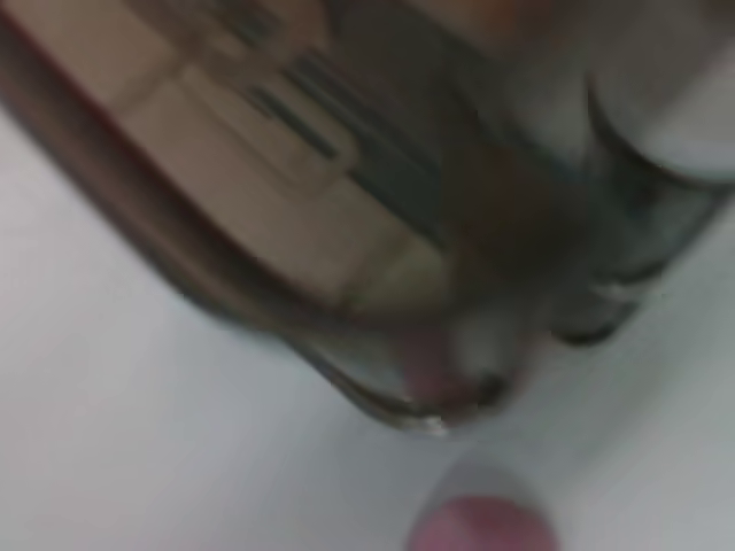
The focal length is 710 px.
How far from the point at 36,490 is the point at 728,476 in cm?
31.3

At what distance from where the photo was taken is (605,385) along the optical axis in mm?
320

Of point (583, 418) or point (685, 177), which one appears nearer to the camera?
point (685, 177)

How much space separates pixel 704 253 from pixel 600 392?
0.257ft

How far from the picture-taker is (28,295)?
351mm

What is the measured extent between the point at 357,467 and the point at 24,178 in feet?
0.707

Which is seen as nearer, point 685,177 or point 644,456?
point 685,177

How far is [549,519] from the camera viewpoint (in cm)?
31.3

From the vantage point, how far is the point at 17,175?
0.357 m

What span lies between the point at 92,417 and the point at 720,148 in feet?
0.975

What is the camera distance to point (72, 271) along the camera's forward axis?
1.148ft

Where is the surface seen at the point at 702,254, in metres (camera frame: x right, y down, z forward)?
(0.159, -0.007, 0.323)

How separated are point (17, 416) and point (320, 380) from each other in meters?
0.147

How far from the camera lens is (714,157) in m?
0.134

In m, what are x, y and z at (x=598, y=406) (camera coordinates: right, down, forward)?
(0.111, 0.061, 0.319)

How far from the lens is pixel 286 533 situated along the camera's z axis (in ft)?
1.067

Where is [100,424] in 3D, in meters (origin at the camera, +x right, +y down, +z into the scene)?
(-0.118, 0.074, 0.340)

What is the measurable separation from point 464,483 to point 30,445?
0.205 m

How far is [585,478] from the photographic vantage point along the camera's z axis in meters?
0.315

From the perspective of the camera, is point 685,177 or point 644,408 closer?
point 685,177

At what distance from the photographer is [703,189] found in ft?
0.494
